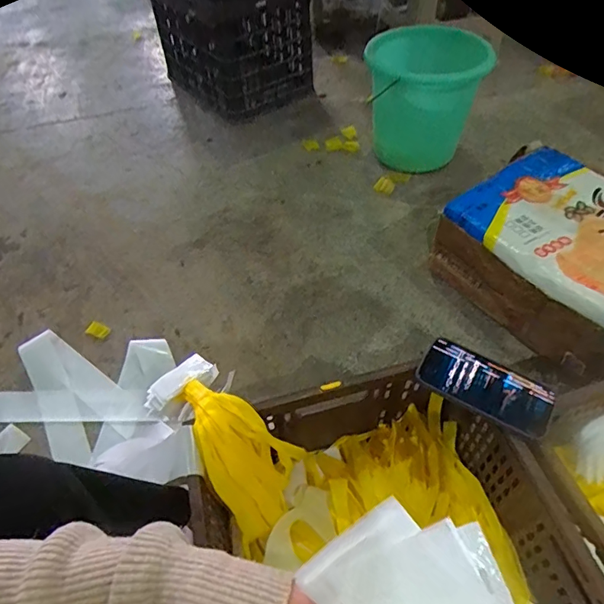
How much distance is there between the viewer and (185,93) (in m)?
1.570

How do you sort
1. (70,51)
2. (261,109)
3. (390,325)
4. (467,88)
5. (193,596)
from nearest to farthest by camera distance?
(193,596)
(390,325)
(467,88)
(261,109)
(70,51)

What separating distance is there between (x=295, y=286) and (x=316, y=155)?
48.7cm

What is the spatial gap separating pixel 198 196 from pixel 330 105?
2.078ft

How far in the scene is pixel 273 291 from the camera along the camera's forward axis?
3.334ft

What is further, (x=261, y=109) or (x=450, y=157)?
(x=261, y=109)

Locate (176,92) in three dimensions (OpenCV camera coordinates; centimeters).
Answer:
(-43.3, -72.6, 158.0)

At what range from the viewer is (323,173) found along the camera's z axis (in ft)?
4.178

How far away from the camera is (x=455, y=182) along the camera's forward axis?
47.90 inches

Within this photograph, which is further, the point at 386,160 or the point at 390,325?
the point at 386,160

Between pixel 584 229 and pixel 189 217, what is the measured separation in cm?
88.7

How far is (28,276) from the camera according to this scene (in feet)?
3.491

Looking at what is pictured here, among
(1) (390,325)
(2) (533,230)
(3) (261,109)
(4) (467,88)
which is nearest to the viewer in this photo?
(2) (533,230)

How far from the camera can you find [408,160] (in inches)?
48.26

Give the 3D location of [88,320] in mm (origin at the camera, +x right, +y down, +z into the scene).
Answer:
(-463, 39, 991)

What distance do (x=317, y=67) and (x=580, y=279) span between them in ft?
4.067

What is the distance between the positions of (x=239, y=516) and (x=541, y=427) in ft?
1.262

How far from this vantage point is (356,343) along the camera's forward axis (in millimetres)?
921

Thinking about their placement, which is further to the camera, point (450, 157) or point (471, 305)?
point (450, 157)

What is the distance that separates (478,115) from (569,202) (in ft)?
2.356

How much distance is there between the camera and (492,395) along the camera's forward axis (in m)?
0.575

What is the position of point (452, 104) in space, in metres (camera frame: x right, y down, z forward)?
(0.368, -0.482, 1.115)

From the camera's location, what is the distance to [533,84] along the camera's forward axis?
160.0 cm
